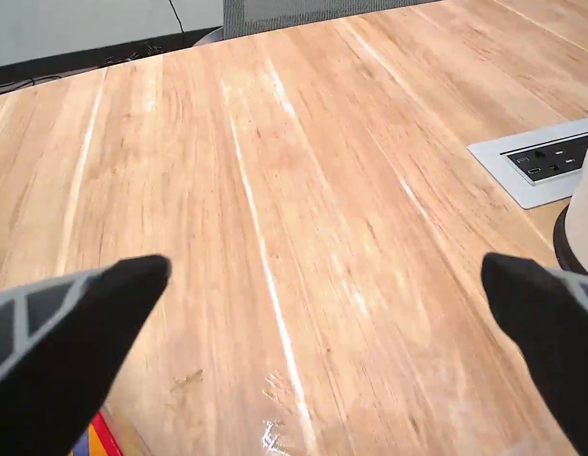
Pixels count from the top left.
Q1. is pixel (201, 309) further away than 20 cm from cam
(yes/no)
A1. Yes.

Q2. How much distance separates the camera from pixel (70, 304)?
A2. Depth: 8.3 cm.

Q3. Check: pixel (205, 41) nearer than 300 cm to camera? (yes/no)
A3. Yes.

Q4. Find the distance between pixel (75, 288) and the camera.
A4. 8.7 cm or so.

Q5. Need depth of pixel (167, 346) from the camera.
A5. Maybe 40.1 cm.

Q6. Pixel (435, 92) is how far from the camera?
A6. Close to 65.4 cm.

